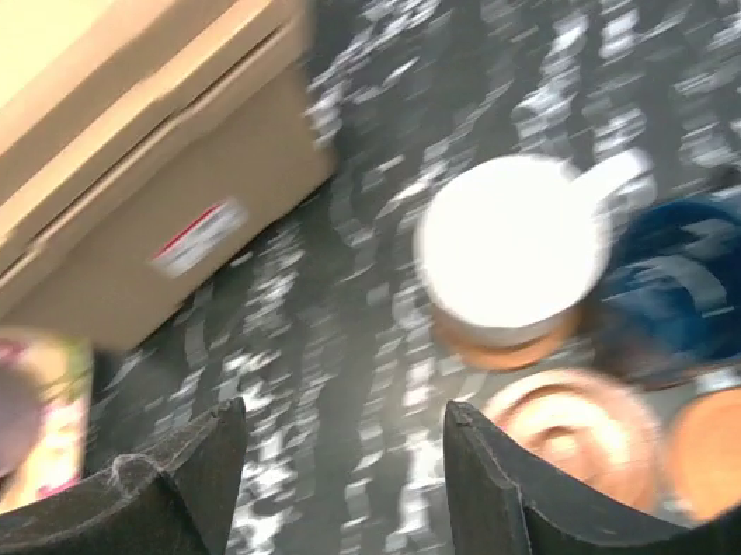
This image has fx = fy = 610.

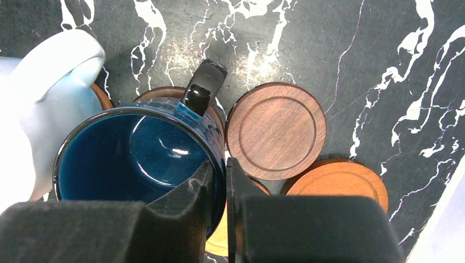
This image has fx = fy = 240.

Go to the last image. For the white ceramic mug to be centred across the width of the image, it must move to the right.
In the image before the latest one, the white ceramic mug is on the right.
